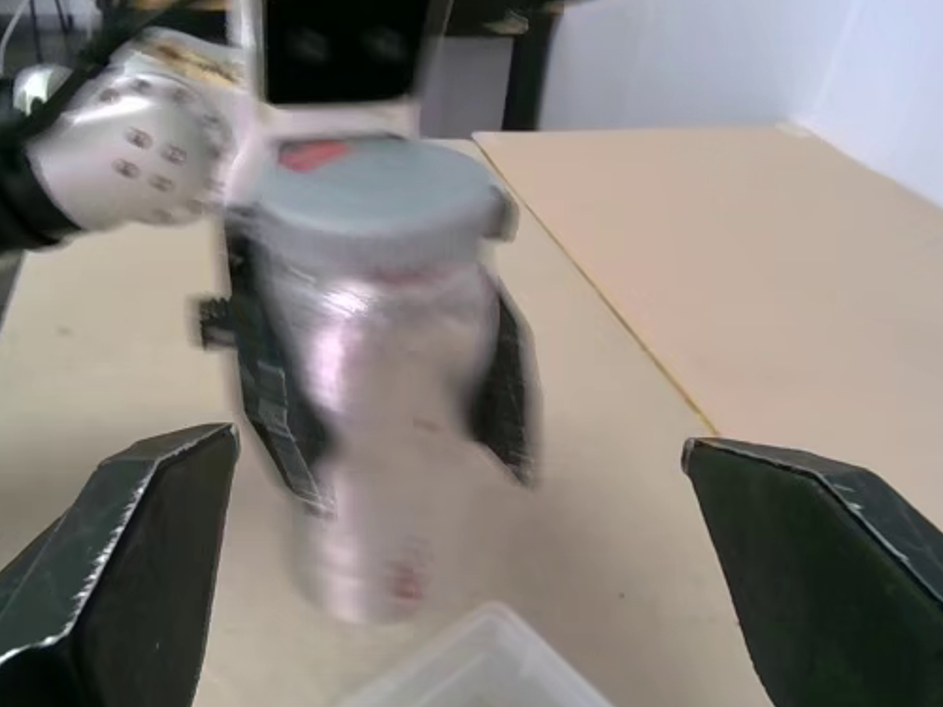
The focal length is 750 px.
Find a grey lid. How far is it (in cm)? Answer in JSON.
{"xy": [361, 206], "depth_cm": 14.2}
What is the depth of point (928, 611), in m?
0.06
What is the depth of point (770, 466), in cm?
8.4
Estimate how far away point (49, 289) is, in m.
0.48
